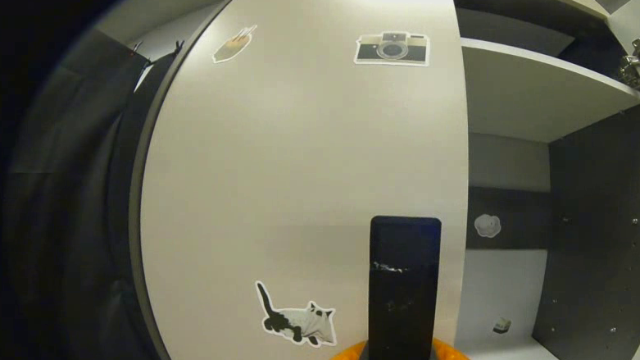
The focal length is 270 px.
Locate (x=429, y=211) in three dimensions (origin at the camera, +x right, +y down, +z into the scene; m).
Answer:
(0.053, 0.016, 0.117)

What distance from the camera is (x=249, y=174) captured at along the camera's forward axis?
15.4cm

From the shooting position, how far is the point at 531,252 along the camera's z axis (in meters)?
0.293

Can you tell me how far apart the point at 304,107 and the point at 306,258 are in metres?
0.096

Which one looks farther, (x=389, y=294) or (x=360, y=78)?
(x=360, y=78)

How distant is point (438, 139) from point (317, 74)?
86 millimetres

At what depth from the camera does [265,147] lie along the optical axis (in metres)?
0.153

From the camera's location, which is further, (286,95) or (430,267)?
(286,95)

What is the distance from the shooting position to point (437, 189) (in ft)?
0.388

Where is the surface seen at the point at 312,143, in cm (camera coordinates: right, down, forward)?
(-0.5, -2.2, 14.3)

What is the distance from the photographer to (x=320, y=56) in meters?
0.154

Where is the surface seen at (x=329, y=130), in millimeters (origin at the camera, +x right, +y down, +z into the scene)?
(4, -30, 141)

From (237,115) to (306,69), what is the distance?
2.14 inches

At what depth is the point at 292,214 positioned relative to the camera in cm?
14.0

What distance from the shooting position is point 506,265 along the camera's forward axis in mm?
302

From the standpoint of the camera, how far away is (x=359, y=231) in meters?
0.126

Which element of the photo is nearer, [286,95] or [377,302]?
[377,302]

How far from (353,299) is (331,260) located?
2.6 cm

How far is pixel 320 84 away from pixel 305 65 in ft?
0.077

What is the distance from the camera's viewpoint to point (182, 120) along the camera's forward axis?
0.605 feet

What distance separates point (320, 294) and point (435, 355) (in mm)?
69
